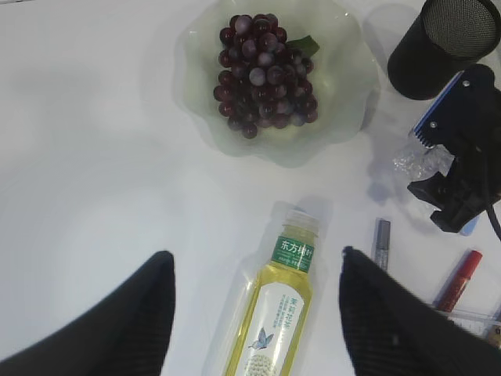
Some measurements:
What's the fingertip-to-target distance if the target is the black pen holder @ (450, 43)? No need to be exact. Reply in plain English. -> About 0.38 metres straight-line.
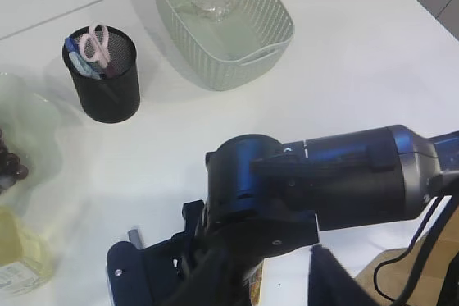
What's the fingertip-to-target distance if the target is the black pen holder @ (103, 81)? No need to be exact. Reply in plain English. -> About 0.43 metres straight-line.
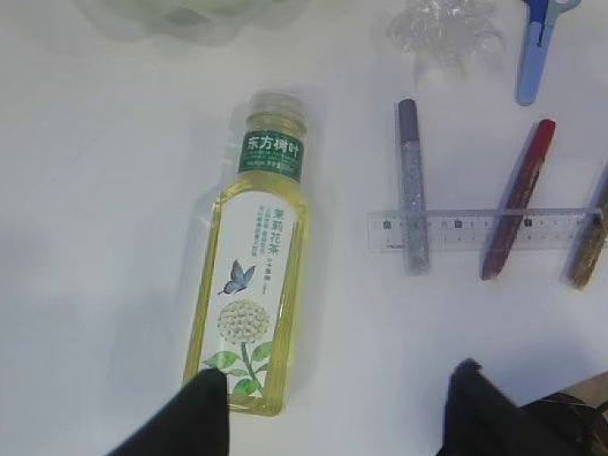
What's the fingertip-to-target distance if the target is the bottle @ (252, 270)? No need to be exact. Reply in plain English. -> About 0.21 metres straight-line.
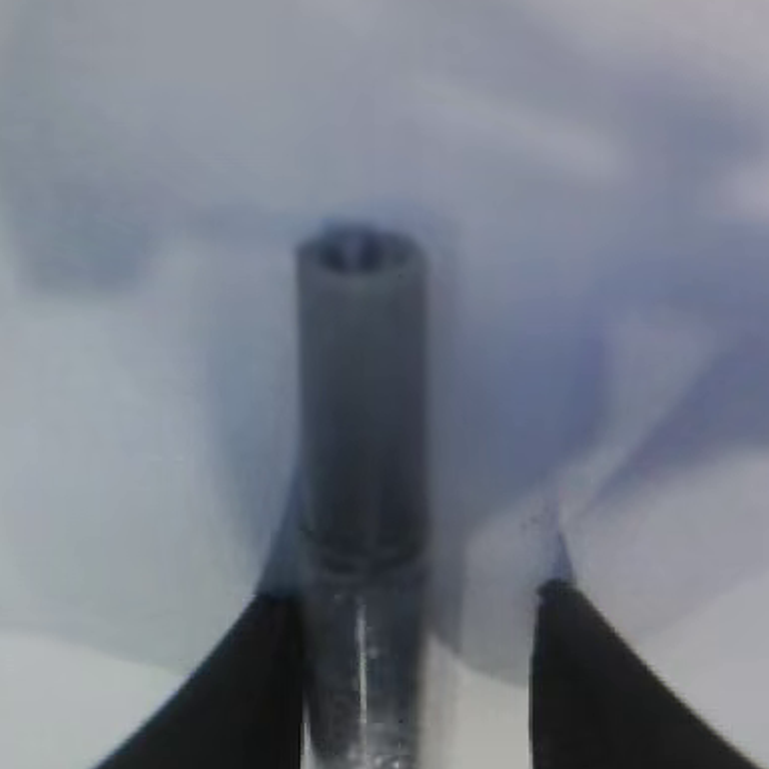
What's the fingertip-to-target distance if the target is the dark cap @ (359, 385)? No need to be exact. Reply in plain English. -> About 0.04 metres straight-line.
